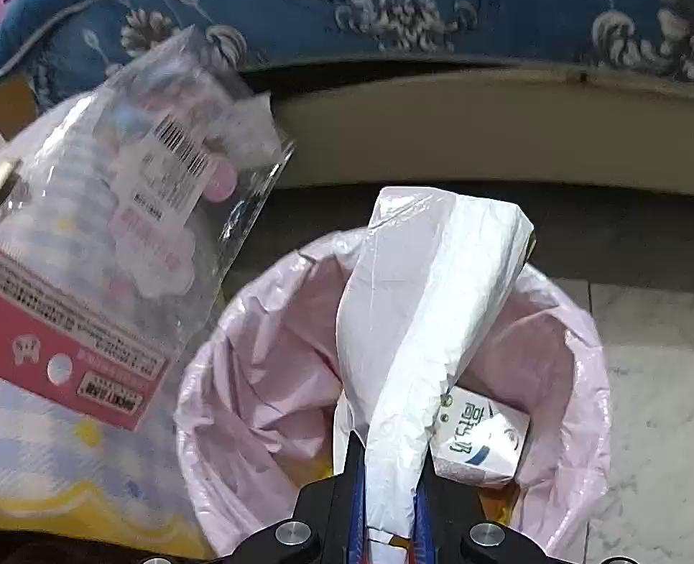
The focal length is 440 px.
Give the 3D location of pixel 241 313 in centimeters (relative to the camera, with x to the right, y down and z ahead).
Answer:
(-7.8, 2.2, 31.9)

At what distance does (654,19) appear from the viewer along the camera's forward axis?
0.957 feet

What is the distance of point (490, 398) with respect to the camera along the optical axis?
14.46 inches

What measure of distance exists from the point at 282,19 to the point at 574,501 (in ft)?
1.61

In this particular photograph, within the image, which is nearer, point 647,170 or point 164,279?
point 164,279

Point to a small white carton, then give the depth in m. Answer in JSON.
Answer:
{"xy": [480, 434], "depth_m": 0.331}

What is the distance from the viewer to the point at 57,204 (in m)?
0.27

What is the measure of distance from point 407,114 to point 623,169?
283 mm

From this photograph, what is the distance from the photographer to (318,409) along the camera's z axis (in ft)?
1.24

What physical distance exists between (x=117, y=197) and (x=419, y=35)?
32.4cm

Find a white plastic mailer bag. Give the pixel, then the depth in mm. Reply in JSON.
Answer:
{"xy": [437, 312], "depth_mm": 121}

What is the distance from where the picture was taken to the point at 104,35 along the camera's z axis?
0.46 meters

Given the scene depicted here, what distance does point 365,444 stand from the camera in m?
0.11

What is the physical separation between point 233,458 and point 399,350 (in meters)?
0.22

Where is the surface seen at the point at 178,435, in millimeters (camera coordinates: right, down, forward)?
(-110, 95, 259)

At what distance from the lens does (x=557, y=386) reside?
0.25 meters

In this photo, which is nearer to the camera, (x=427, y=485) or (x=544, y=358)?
(x=427, y=485)

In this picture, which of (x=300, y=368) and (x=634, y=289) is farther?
(x=634, y=289)

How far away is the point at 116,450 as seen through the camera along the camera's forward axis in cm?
19.3
